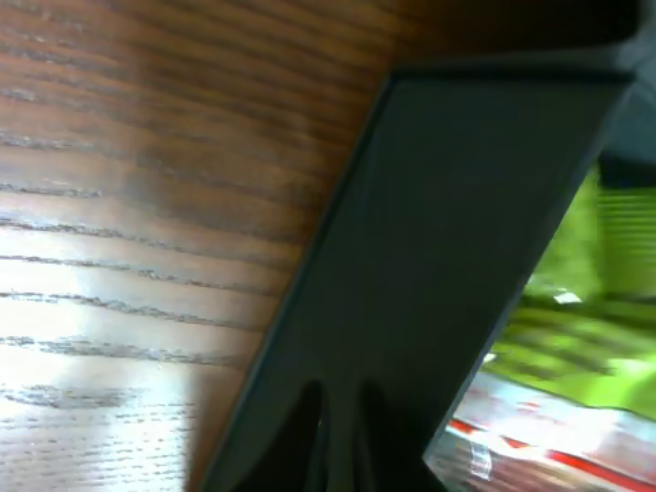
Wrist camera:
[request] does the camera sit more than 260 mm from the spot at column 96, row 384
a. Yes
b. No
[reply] b
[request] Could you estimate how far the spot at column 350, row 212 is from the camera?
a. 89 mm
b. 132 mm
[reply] b
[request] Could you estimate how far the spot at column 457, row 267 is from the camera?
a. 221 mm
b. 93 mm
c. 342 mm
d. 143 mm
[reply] b
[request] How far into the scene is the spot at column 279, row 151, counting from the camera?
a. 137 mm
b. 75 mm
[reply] a
